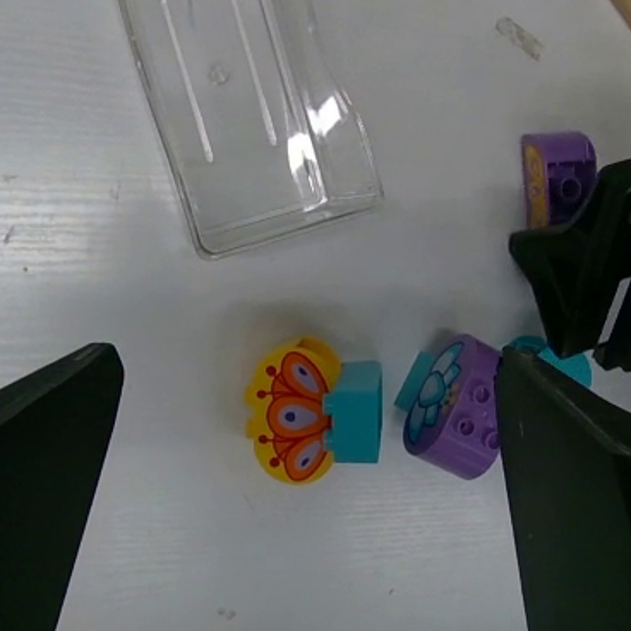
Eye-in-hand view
**Question:** Which thirds line would the purple round brick at (x=448, y=393) have to cross the centre of the frame to reach: left or right?
**Answer:** left

**Question:** Spin the picture a full turn in its own plane. Which side of the small teal block at (x=352, y=405) is the purple round brick at (x=448, y=393) on then, left or right?
**Answer:** right

